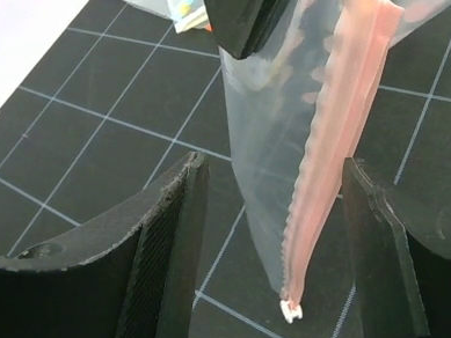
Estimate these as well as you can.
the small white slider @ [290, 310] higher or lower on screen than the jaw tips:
Lower
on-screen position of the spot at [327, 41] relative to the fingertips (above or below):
Above
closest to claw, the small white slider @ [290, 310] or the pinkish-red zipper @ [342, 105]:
The pinkish-red zipper
